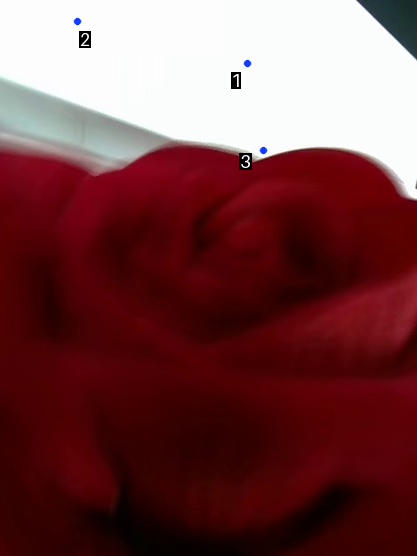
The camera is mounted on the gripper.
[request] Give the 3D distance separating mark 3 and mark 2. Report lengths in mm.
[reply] 130 millimetres
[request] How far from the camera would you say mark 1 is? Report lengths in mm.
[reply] 220 millimetres
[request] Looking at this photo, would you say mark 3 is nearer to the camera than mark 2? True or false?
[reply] false
